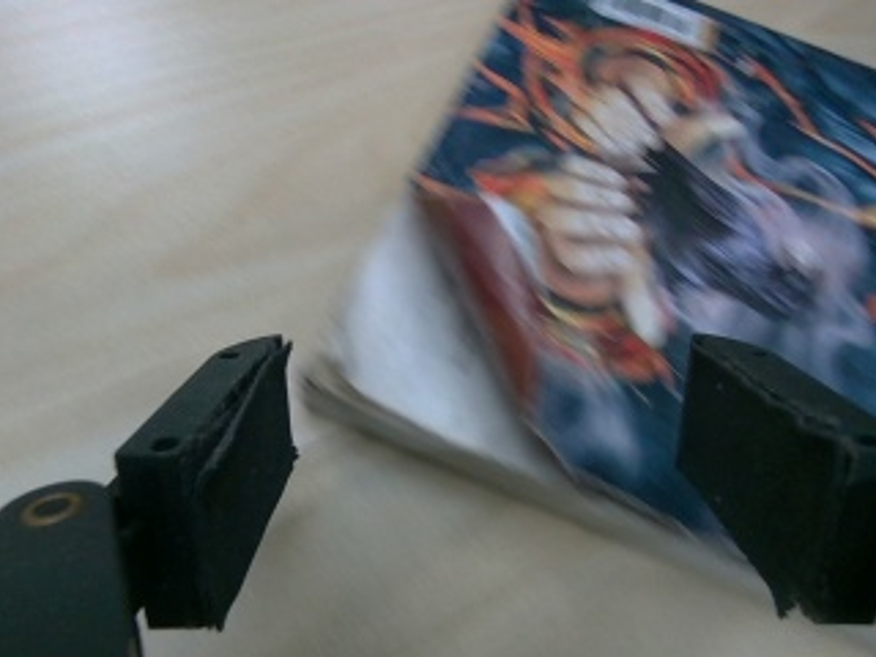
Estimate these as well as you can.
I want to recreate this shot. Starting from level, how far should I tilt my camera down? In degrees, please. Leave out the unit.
62
